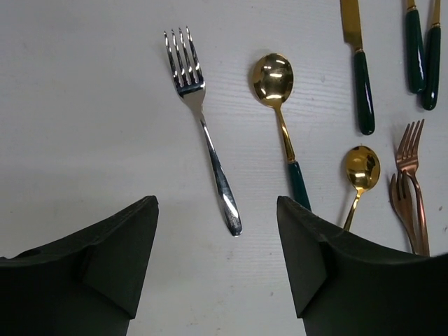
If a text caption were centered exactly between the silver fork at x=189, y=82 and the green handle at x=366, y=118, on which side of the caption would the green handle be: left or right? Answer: right
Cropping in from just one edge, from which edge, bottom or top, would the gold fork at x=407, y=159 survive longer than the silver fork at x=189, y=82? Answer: top
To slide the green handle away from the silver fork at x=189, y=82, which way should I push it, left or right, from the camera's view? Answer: right
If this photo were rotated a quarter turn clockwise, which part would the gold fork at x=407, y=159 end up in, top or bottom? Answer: bottom
